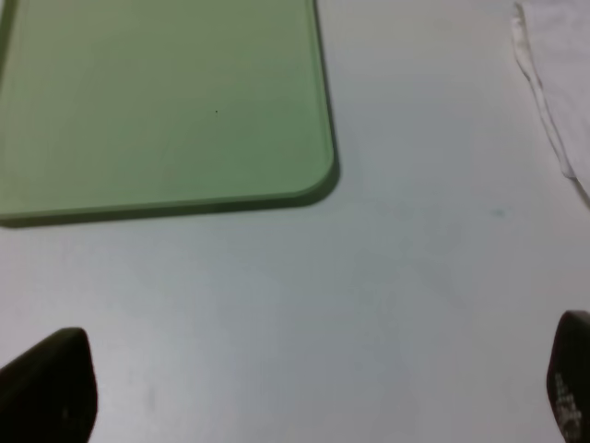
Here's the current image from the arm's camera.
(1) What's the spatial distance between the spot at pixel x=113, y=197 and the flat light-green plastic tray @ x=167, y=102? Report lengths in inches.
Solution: 3
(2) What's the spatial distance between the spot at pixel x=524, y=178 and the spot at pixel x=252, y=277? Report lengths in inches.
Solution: 8
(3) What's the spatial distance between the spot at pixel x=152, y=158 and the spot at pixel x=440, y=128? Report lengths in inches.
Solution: 9
